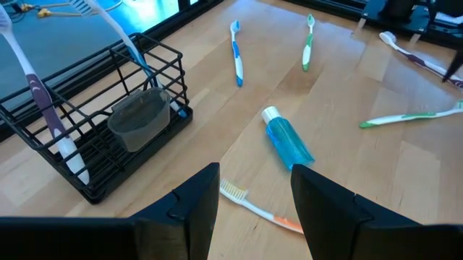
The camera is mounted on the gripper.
**the slim green-and-white toothbrush at (x=389, y=119) less than 20 centimeters from the end effector fingertips
Reply YES or NO.**
NO

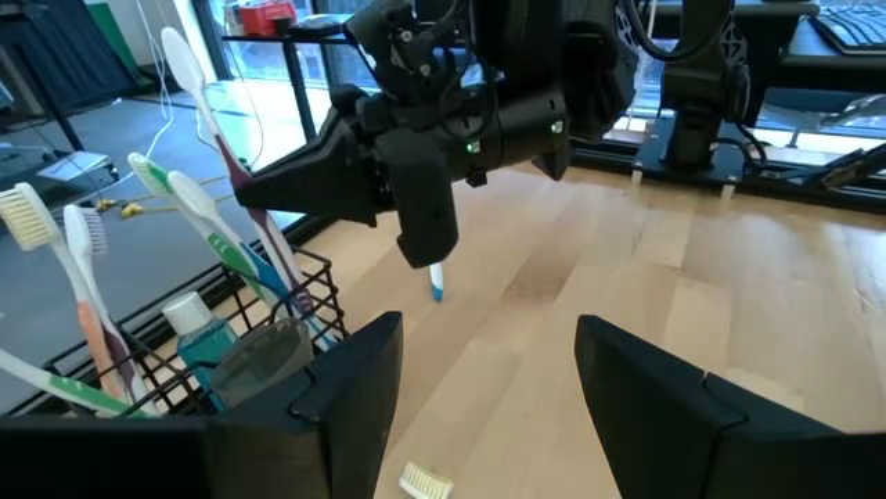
**the yellow-bristled toothbrush at (x=32, y=226) less than 11 centimeters from the end effector fingertips
Reply YES or NO.**
NO

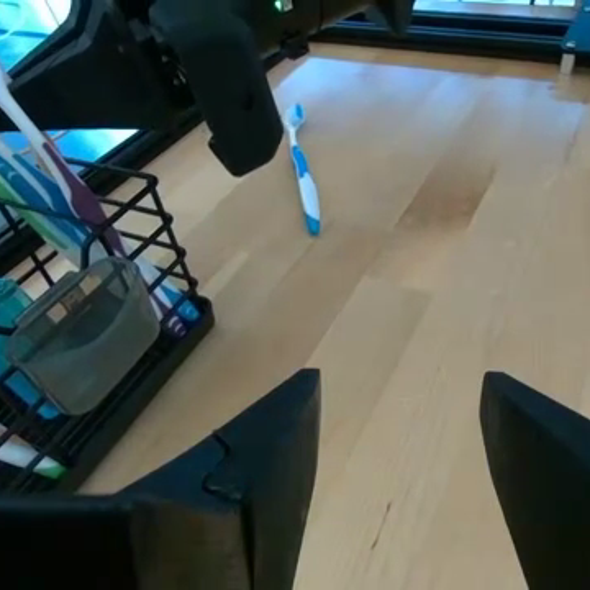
**the blue-and-white toothbrush at (x=310, y=218) less than 60 centimeters from the end effector fingertips
Reply YES or NO.**
YES

